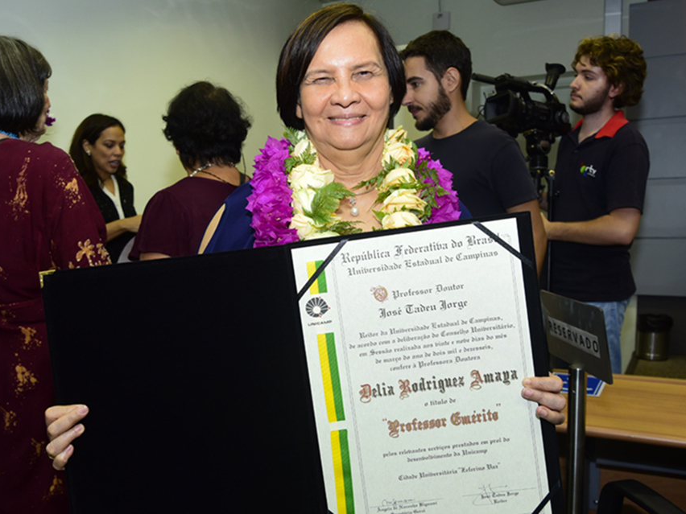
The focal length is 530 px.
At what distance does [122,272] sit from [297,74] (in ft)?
1.90

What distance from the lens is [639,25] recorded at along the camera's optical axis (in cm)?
375

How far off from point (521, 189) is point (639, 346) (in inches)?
115

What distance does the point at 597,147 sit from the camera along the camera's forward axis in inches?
93.1

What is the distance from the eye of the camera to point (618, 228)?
7.20 ft

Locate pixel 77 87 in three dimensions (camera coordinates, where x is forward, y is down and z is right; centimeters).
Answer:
(278, -88, -137)

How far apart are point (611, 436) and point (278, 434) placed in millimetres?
978

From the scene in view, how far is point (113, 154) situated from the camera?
280cm

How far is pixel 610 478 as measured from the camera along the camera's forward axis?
5.36 ft

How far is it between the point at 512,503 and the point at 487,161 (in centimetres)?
146

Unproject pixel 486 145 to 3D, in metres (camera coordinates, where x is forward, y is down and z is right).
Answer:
(2.03, -0.43, 0.55)

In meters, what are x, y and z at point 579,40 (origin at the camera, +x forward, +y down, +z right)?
(4.19, -1.72, 1.88)

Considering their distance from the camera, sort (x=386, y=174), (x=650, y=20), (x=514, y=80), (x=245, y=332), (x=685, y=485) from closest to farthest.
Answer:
(x=245, y=332)
(x=386, y=174)
(x=685, y=485)
(x=514, y=80)
(x=650, y=20)

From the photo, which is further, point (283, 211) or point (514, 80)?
point (514, 80)

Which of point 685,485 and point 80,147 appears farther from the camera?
point 80,147

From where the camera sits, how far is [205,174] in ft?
6.38

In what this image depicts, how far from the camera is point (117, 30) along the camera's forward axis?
9.95ft

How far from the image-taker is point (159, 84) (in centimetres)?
337

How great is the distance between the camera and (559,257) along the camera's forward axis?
97.3 inches

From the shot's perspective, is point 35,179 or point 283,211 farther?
point 35,179

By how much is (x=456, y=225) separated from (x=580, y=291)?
1.83m

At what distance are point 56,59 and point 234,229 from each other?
2136 mm

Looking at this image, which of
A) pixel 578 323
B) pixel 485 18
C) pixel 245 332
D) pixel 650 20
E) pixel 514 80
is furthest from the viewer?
pixel 485 18
